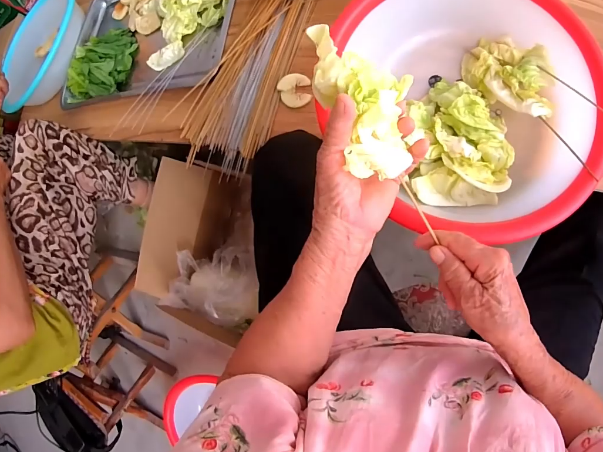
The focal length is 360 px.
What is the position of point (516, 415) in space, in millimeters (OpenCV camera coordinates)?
(167, 159, 225)

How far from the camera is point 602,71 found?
0.29 m

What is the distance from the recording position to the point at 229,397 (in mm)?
274

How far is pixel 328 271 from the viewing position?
313mm

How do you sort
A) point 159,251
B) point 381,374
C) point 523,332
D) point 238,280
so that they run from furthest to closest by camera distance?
point 159,251 > point 238,280 > point 381,374 > point 523,332

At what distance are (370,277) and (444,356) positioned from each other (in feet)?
0.47

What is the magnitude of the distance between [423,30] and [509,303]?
41.1 cm

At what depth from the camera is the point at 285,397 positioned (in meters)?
0.27

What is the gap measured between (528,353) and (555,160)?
0.29m

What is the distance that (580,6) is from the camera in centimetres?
39.1

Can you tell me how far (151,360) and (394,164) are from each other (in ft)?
3.20

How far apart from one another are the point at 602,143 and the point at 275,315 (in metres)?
0.40

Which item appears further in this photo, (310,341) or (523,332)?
(310,341)

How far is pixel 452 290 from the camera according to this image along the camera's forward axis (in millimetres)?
278

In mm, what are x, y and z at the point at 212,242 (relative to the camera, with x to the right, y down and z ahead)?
(-213, 40, 850)

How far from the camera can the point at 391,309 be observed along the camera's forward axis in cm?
43.7

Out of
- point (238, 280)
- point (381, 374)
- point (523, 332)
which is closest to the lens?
point (523, 332)

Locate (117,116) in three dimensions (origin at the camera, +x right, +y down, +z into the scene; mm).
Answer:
(-408, -228, 685)

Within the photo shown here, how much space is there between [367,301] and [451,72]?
1.158 ft

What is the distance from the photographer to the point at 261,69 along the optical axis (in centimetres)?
55.7

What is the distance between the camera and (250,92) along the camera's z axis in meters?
0.56

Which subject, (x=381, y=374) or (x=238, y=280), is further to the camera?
(x=238, y=280)
